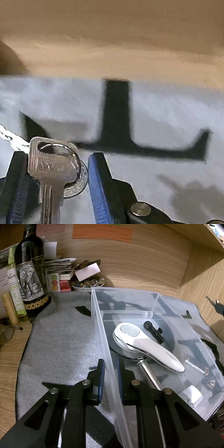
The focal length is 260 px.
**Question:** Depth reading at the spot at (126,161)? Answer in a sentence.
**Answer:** The camera is separated from the spot at (126,161) by 292 millimetres.

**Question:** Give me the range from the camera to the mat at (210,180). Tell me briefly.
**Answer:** The mat at (210,180) sits 273 millimetres from the camera.

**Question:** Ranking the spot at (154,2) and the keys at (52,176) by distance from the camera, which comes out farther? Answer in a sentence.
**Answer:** Out of the spot at (154,2) and the keys at (52,176), the one further from the camera is the spot at (154,2).

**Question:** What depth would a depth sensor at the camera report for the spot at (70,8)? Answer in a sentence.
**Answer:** The estimated depth of the spot at (70,8) from the camera is 390 millimetres.

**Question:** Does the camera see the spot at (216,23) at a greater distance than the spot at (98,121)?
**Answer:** yes

